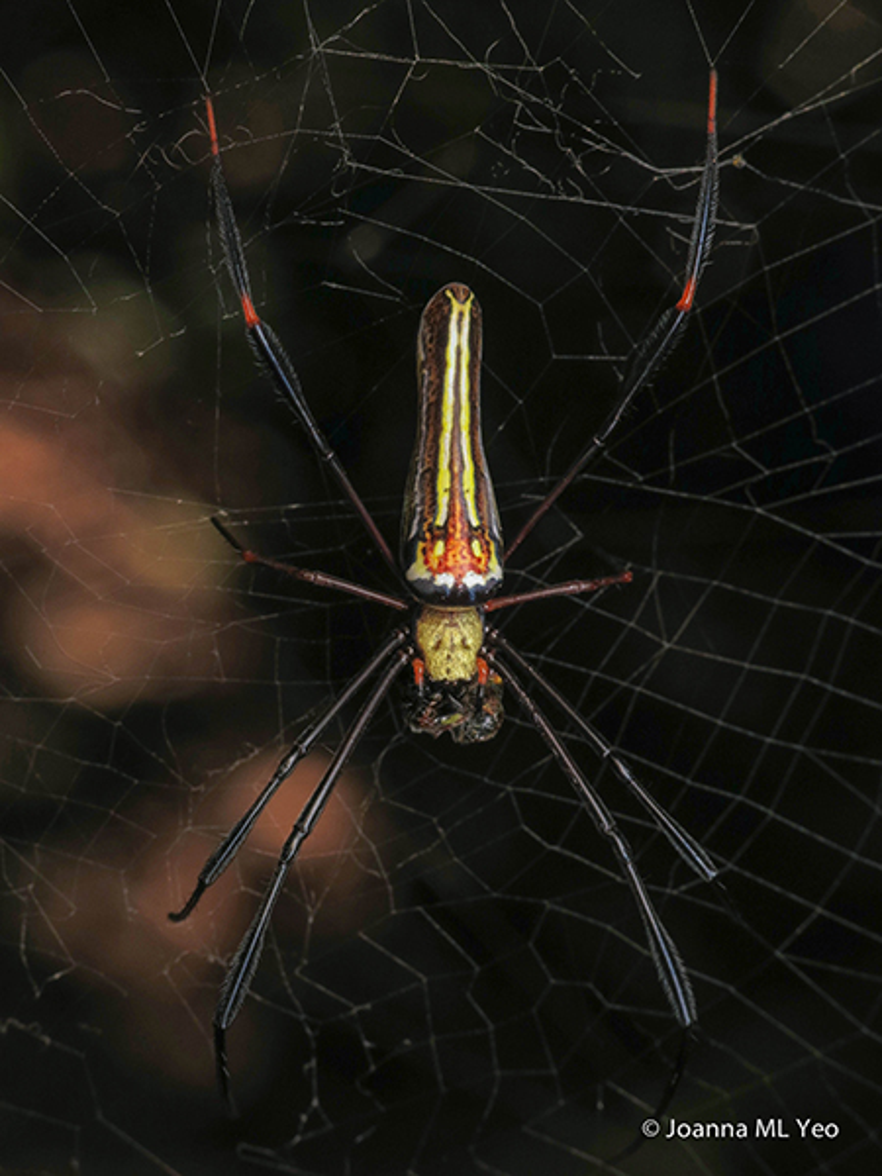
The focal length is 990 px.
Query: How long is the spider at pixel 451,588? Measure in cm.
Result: 13.0 cm.
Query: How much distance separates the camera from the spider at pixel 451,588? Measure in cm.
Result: 11.6 cm.
